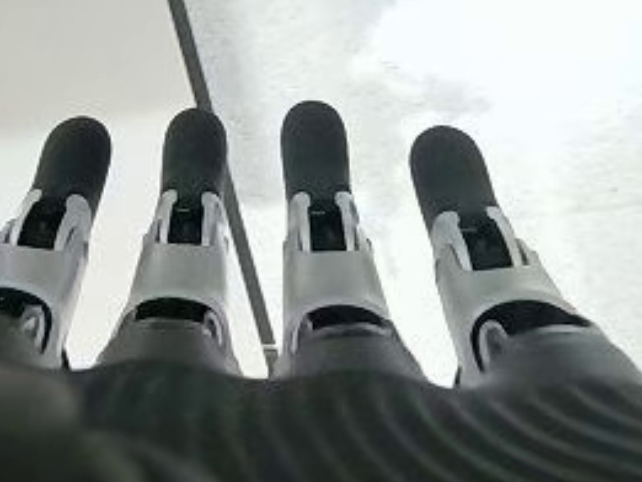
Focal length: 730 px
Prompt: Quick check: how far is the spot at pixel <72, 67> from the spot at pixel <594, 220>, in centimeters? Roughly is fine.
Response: approx. 40 cm

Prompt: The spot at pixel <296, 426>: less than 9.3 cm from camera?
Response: yes

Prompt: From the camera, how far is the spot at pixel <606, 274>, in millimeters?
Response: approx. 593 mm

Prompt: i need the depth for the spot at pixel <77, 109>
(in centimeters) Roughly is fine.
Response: approx. 35 cm

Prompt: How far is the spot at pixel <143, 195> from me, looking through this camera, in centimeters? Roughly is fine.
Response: approx. 41 cm

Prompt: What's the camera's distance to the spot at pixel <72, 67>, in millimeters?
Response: approx. 347 mm

